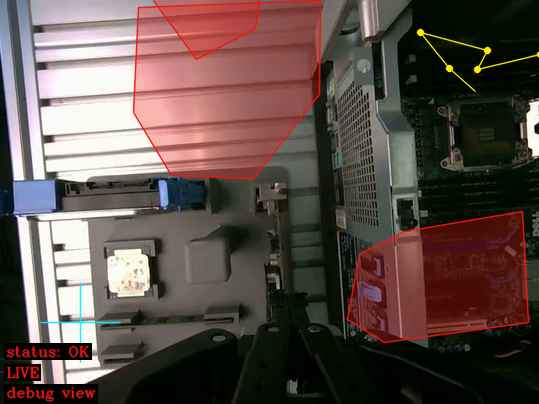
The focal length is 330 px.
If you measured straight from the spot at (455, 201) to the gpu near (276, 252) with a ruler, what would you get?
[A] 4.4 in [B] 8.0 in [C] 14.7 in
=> B
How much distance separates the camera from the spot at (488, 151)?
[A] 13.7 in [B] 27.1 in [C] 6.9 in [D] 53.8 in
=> A
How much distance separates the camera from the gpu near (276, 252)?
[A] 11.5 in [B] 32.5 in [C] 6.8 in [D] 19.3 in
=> A
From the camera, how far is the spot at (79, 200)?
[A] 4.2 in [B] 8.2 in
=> B
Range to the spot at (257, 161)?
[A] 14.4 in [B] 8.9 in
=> A
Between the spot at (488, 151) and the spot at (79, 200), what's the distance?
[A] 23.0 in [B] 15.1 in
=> B
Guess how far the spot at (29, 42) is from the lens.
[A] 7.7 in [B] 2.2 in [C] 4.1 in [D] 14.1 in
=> D
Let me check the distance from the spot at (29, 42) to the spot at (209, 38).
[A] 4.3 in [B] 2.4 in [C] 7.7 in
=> C
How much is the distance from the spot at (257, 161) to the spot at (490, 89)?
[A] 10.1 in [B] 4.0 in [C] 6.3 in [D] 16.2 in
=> A
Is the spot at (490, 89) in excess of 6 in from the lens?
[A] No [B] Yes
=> B
